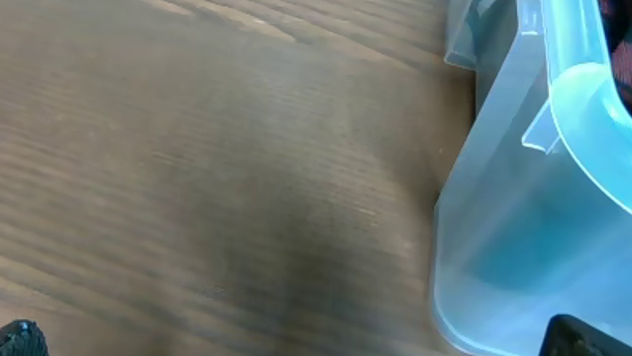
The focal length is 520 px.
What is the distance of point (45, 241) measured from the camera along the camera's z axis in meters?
0.205

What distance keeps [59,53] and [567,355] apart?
265 millimetres

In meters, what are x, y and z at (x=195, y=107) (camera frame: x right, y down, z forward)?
(-0.061, -0.036, 0.258)

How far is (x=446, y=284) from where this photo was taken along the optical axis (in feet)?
0.707

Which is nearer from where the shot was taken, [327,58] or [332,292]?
[332,292]

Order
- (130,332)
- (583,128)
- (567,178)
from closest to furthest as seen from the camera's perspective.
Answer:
(583,128) → (567,178) → (130,332)

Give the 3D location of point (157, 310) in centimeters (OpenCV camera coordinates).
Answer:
(-6.2, 5.1, 19.9)

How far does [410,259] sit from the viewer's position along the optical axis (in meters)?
0.234

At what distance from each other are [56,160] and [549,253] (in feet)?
0.657

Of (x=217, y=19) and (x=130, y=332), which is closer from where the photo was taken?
(x=130, y=332)

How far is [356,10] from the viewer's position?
325mm

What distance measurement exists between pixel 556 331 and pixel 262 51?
0.233 metres

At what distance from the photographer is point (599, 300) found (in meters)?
0.161

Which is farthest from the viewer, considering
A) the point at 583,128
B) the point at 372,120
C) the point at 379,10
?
the point at 379,10

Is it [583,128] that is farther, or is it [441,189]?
[441,189]

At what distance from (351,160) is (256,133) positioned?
0.161 ft

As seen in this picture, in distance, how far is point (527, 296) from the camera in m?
0.172

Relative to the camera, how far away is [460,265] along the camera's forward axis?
0.200 m

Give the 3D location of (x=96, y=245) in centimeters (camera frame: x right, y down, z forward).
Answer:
(-9.1, 2.8, 20.9)

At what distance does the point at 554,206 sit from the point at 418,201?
4.45 inches

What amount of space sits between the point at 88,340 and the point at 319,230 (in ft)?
0.340

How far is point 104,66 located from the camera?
0.262 meters

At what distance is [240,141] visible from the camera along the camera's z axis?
9.91 inches
